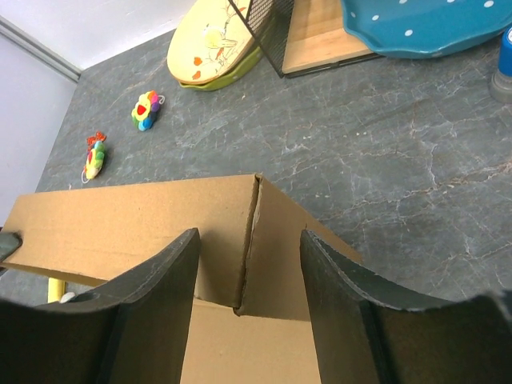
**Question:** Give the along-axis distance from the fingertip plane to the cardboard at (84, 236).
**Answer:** 28 mm

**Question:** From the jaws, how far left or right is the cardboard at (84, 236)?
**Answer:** Left by 108 mm

